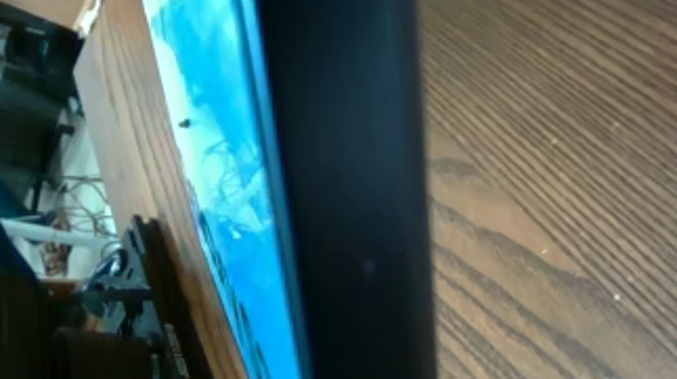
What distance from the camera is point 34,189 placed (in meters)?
3.50

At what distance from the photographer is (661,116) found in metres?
0.23

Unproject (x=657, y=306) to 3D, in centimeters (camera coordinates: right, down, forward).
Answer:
(9.8, 3.6, 21.2)

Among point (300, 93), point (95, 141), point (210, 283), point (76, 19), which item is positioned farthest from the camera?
point (76, 19)

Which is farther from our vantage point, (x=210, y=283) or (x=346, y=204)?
(x=210, y=283)

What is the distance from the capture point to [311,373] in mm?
43

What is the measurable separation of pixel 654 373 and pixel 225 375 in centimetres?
25.2

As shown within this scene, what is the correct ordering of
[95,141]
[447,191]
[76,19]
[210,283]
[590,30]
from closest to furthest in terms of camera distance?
[590,30]
[447,191]
[210,283]
[95,141]
[76,19]

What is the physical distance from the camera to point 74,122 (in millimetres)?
3510

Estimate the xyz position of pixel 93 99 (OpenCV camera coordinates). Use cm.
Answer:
(-26.9, -9.8, 73.6)

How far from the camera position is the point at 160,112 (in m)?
0.57

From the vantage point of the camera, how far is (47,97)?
11.289 ft

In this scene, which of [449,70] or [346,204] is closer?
[346,204]

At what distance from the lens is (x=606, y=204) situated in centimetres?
23.4

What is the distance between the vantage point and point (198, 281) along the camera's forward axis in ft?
1.46

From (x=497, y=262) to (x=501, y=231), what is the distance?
12 millimetres

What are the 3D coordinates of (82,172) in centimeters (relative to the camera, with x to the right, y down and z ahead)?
(-123.2, -8.0, 322.4)

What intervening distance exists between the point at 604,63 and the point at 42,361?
29.8 cm

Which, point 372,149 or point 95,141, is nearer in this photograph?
point 372,149

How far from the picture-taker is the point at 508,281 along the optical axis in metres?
0.26

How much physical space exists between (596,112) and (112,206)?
471mm

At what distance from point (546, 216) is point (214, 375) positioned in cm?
23.7

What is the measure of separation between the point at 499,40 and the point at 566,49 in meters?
0.04
